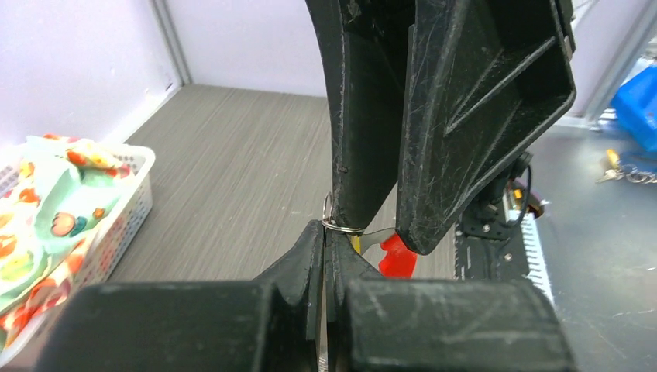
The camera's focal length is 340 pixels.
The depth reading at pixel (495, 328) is 3.2 centimeters.
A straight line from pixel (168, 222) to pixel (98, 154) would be 15.2 centimeters long.
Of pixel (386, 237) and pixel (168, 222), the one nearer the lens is pixel (386, 237).
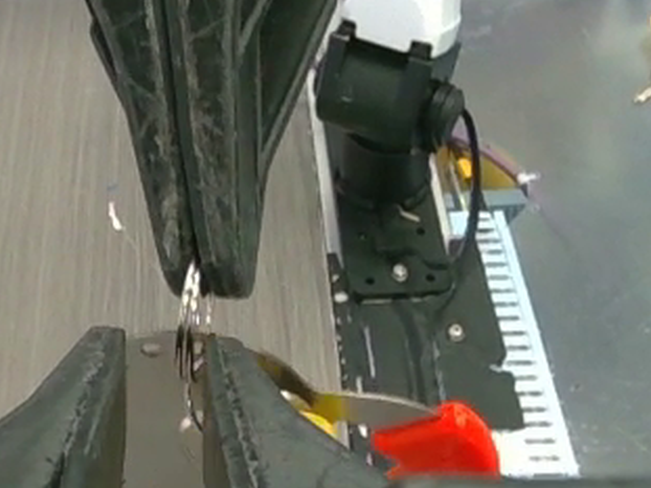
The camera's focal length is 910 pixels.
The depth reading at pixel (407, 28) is 54.1 centimeters.
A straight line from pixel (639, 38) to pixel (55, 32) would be 50.1 centimeters long.
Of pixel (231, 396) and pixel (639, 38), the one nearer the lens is pixel (231, 396).
